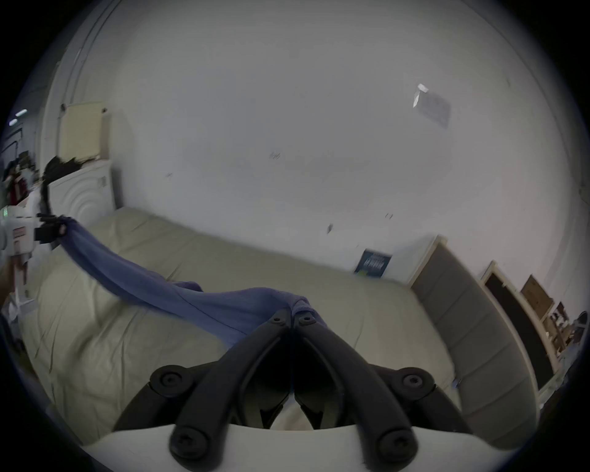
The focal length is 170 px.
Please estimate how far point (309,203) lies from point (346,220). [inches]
Straight line: 7.8 in.
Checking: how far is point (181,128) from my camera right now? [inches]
Approximately 27.9 in.
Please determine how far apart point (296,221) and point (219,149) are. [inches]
Roughly 21.1 in in a straight line.
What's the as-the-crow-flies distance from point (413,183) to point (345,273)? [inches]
I'd say 22.4 in.
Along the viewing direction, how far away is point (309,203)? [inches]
That's 32.0 in.
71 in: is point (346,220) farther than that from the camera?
No
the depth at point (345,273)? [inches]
Its depth is about 33.7 in.
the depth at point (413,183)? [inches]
Roughly 27.4 in from the viewpoint.
